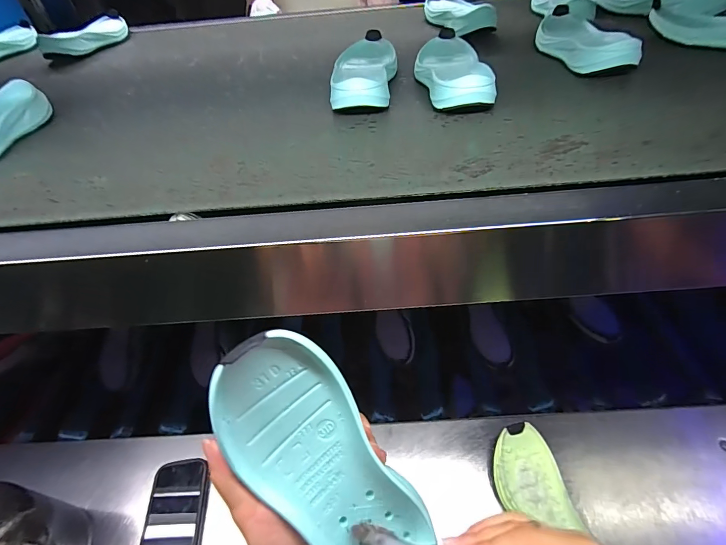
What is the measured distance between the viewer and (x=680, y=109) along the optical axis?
0.417 metres

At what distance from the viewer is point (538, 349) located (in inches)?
29.04

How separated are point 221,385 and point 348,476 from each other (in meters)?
0.113

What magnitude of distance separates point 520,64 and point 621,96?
149mm

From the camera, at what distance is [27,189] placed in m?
0.384

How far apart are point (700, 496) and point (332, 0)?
1.406 meters

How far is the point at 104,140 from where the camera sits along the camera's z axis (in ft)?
1.495

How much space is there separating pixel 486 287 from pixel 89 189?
2.052 feet

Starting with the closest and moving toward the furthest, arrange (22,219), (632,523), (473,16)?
(22,219), (632,523), (473,16)

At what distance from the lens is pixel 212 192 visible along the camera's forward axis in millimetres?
354

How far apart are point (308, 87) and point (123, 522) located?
0.689 metres

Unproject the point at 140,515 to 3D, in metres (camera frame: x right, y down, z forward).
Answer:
(-0.322, 0.351, 0.532)

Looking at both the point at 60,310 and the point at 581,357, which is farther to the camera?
the point at 581,357

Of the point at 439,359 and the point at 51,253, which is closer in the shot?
the point at 51,253

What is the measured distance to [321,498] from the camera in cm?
25.1

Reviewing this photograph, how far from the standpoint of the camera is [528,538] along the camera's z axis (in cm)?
21.6

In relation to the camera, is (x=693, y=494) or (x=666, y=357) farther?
(x=666, y=357)

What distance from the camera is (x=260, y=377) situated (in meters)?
0.235

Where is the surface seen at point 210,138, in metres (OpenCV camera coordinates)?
(-0.183, -0.160, 0.441)

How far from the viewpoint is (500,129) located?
40.8 centimetres

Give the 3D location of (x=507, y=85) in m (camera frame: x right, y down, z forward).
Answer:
(0.191, -0.247, 0.485)

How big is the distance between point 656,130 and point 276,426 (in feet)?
1.524

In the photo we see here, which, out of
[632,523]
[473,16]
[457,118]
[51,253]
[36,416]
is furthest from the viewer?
[36,416]
